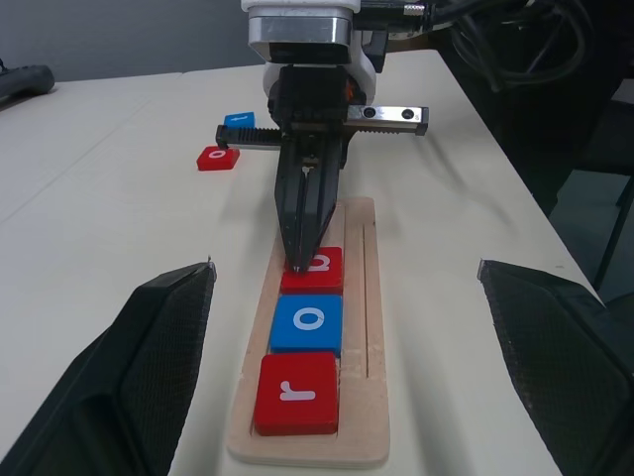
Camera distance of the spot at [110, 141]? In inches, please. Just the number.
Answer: 15.9
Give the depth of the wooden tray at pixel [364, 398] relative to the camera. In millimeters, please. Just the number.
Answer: 146
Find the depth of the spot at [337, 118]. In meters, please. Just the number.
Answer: 0.193
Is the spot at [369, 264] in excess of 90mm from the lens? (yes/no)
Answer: Yes
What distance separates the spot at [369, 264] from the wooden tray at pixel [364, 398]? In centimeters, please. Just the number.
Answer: 7.6
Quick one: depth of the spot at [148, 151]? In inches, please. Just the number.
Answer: 14.7
